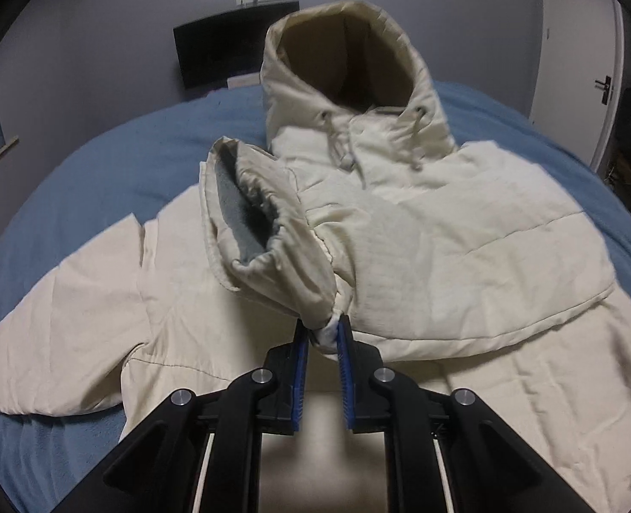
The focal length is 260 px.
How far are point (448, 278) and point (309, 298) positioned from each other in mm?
125

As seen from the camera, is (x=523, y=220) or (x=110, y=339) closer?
(x=110, y=339)

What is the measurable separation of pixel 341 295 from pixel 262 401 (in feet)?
0.226

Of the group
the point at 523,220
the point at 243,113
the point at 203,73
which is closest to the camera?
the point at 523,220

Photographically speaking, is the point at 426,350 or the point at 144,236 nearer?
the point at 426,350

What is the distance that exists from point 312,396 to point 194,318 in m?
0.099

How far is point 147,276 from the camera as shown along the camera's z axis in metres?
0.200

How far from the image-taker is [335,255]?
135 mm

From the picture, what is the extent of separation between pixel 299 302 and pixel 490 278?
0.161 metres

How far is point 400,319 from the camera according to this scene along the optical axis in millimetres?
131

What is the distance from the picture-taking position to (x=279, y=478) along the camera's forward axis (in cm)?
10.6

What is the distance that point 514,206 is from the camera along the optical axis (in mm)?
214

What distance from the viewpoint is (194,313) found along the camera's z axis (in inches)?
6.93

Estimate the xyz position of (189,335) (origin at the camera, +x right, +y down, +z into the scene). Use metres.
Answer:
(-0.089, 0.055, 0.164)

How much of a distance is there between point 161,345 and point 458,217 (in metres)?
0.264

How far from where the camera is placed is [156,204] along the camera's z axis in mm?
298

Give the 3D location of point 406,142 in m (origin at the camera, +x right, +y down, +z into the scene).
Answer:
(0.108, -0.136, 0.281)

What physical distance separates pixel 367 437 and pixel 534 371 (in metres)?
0.136

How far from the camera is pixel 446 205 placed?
8.83 inches

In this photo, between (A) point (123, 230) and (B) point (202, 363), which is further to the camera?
(A) point (123, 230)

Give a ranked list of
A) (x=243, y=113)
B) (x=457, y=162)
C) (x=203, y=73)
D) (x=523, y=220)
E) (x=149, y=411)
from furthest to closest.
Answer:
(x=203, y=73), (x=243, y=113), (x=457, y=162), (x=523, y=220), (x=149, y=411)

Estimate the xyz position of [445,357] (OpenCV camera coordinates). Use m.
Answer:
(0.078, 0.060, 0.137)

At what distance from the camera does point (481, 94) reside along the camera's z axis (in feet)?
1.887
